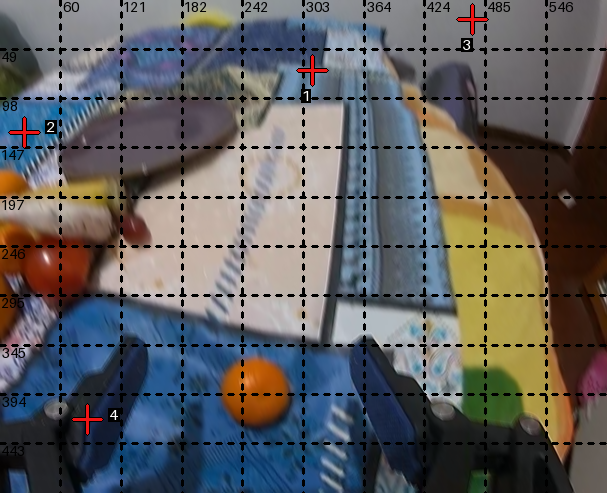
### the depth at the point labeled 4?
approximately 2.2 in

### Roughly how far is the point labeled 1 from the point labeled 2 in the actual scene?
approximately 17.2 in

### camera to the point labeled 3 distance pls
approximately 43.2 in

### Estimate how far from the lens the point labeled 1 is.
approximately 18.3 in

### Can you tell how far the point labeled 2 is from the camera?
approximately 12.6 in

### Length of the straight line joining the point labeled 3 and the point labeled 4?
approximately 67.5 in

